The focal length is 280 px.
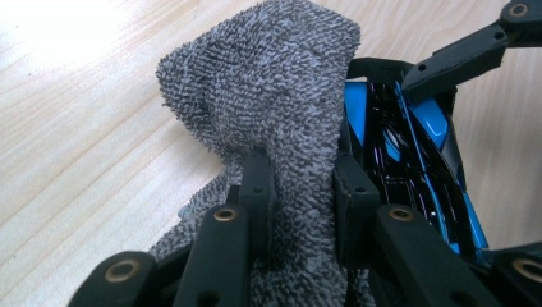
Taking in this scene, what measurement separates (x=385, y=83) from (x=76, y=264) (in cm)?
15.3

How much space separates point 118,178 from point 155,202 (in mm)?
20

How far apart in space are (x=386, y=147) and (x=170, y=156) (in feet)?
0.321

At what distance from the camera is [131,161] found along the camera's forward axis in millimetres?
125

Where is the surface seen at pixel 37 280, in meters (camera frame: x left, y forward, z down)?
(0.086, 0.102, 0.047)

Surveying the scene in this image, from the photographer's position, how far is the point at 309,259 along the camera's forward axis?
7.0 centimetres

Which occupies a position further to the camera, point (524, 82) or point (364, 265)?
point (524, 82)

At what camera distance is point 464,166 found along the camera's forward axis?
0.159 m

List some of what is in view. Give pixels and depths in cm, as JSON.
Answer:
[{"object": "grey cloth", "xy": [281, 120], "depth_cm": 8.3}]

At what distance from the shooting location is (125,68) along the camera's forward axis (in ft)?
0.475

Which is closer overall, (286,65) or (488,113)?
(286,65)

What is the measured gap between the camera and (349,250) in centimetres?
7.0

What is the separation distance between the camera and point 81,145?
0.124m

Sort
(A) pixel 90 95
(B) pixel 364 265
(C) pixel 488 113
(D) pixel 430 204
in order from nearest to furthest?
1. (B) pixel 364 265
2. (D) pixel 430 204
3. (A) pixel 90 95
4. (C) pixel 488 113

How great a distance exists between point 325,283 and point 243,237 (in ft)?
0.086

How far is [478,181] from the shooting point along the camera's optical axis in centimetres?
15.6

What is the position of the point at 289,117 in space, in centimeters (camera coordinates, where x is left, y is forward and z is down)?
(-0.5, 8.2, -1.1)

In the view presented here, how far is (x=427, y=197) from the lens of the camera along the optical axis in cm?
11.4
